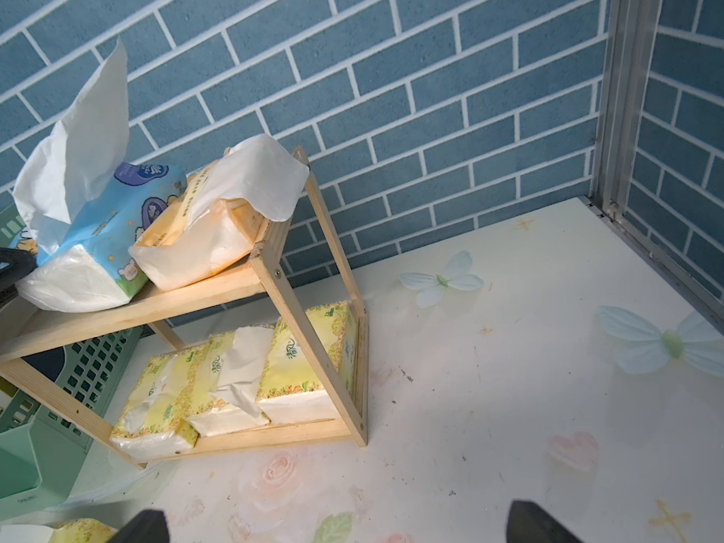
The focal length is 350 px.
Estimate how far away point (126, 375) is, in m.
0.630
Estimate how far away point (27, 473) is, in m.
0.510
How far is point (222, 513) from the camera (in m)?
0.383
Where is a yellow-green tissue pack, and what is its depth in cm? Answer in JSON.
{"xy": [226, 411], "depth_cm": 38.8}
